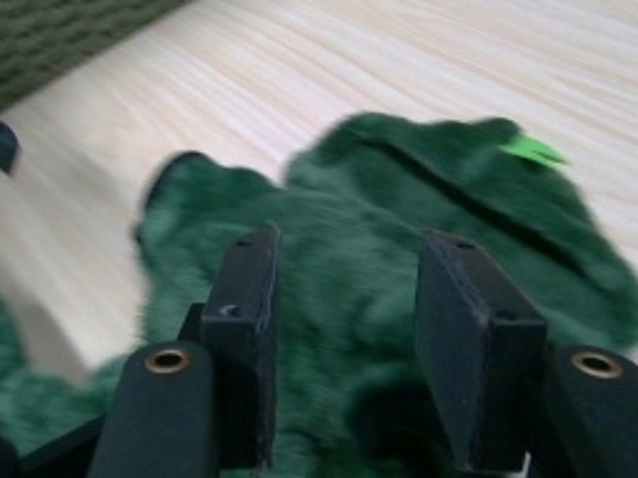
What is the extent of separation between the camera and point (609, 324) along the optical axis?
180 mm

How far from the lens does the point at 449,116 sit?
0.28 m

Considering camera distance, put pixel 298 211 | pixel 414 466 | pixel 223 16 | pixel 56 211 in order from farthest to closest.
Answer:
pixel 223 16, pixel 56 211, pixel 298 211, pixel 414 466

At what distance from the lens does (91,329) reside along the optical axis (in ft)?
0.74

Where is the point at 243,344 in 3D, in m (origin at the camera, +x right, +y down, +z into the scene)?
(-0.010, 0.014, 0.073)

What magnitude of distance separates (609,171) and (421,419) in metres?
0.17

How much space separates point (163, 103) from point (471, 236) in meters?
0.19

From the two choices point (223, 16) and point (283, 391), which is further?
point (223, 16)

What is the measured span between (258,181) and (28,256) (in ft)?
0.43

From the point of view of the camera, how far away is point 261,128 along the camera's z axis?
0.28m

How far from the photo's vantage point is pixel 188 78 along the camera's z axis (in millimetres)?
314

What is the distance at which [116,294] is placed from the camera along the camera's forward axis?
234 mm

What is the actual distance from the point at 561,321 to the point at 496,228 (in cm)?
3.9

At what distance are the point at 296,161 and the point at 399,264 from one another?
0.281 feet

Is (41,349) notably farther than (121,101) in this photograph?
No

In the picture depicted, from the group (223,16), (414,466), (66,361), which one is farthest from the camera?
(223,16)

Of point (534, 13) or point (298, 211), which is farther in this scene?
point (534, 13)

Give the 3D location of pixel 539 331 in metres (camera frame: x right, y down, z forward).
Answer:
(0.029, 0.012, 0.073)

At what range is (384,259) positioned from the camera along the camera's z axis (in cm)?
16.1

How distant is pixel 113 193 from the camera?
26.8 centimetres

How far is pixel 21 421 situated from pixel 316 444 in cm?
9.8

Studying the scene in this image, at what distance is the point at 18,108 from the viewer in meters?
0.32

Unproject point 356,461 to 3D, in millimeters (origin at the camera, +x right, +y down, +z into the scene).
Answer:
(11, 64, 158)
